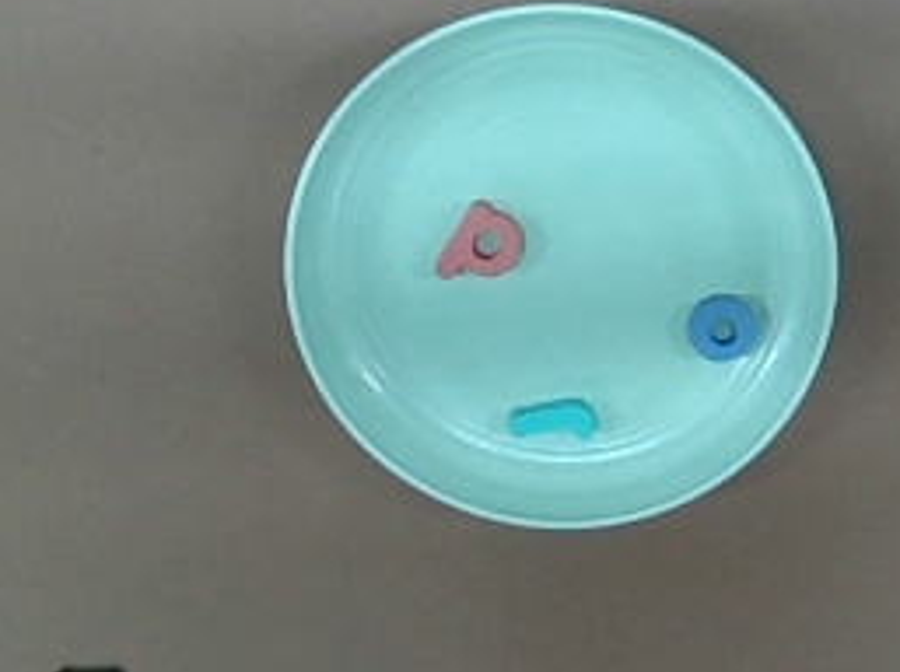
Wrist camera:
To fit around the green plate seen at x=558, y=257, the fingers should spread 19.9 centimetres.
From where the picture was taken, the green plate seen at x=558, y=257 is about 51.1 centimetres away.
